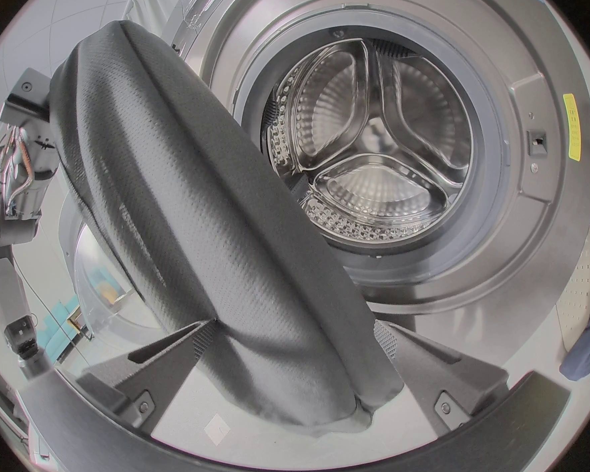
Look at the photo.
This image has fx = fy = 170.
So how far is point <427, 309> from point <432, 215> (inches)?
10.8
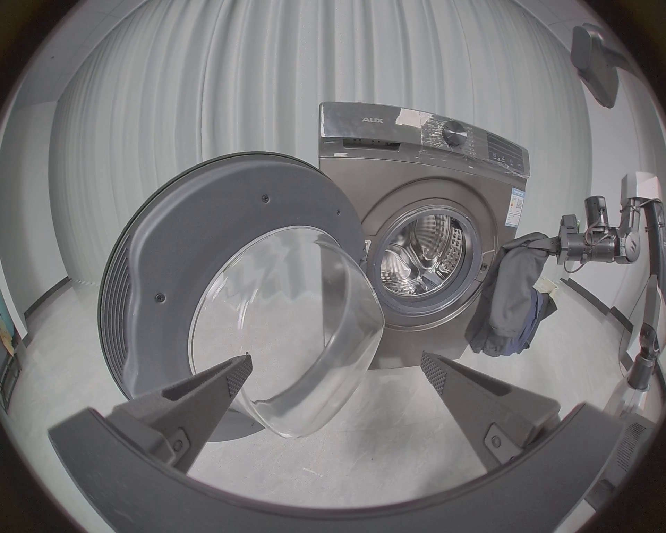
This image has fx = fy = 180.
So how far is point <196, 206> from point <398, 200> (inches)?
15.2
